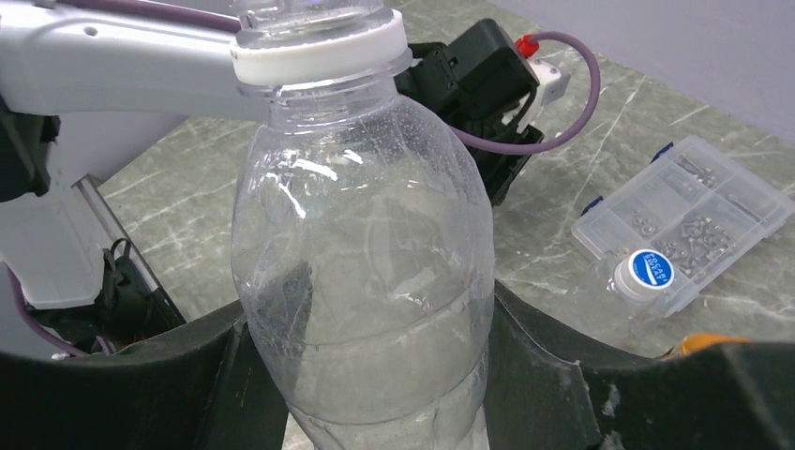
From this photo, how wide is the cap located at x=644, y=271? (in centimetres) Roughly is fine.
Approx. 4 cm
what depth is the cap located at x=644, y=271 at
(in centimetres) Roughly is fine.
Approx. 27 cm
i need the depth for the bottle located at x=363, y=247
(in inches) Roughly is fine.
Approx. 3 in
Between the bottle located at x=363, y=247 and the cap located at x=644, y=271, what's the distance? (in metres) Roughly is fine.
Approx. 0.25 m
